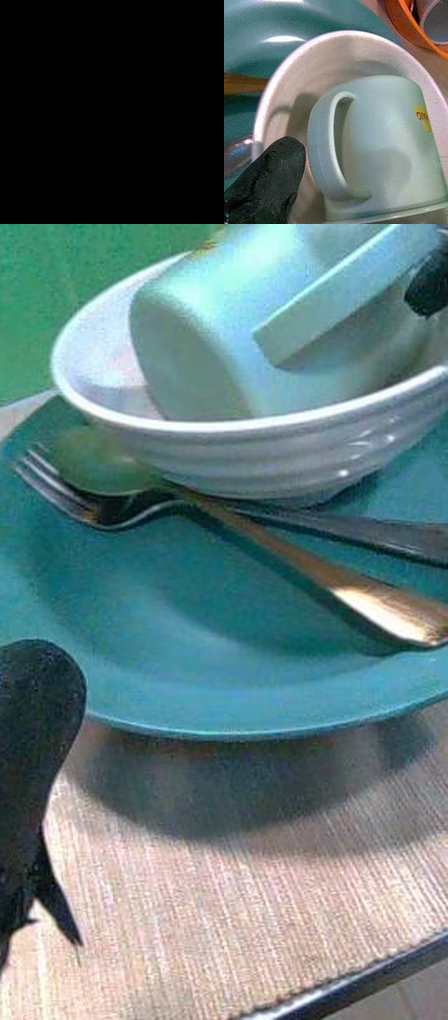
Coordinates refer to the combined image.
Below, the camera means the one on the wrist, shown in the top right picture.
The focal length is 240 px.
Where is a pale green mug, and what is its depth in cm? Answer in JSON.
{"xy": [379, 145], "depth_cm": 11.5}
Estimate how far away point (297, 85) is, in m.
0.127
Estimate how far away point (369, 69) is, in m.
0.155
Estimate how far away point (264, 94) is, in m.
0.106
